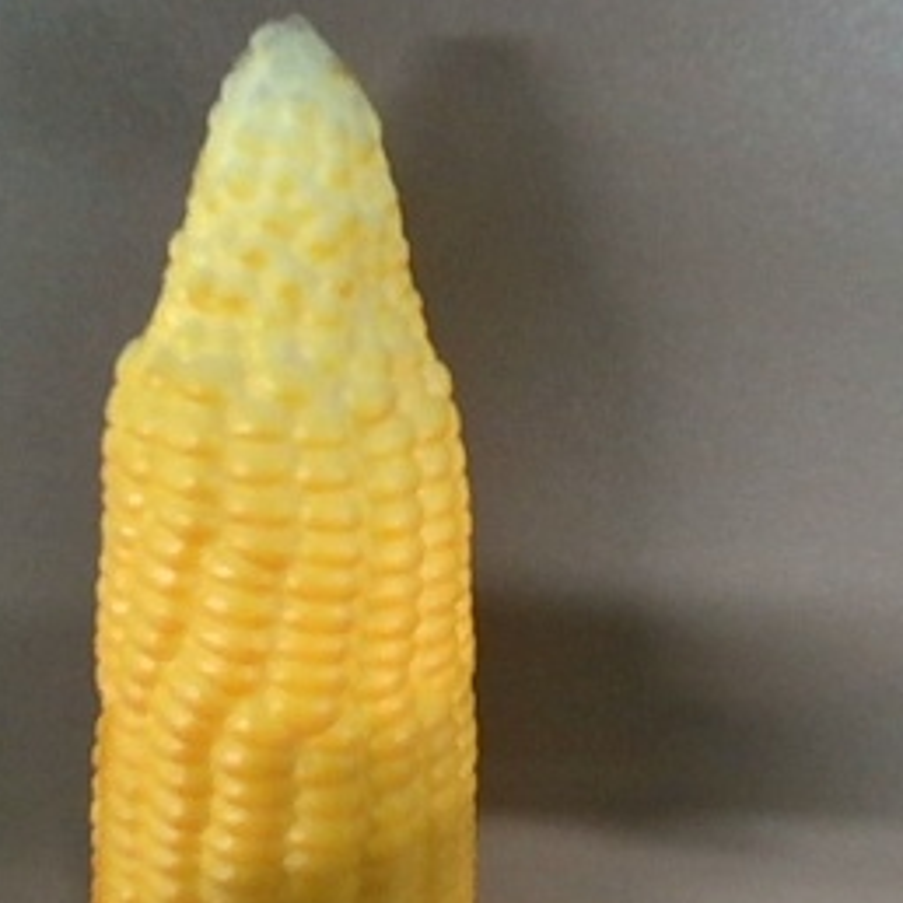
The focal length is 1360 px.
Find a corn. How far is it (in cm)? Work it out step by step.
Pixel: (281, 764)
Opposite edges: (99, 675), (470, 680)
Size in the image = √((470 − 99)² + (680 − 675)²) = 371 px
True size ≈ 4.0 cm
Distance = focal length × true size / size in the image = 1360 × 4.0 / 371 = 14.7 cm
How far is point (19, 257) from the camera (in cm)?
16.5
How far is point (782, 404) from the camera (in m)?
0.169
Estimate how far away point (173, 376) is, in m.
0.134
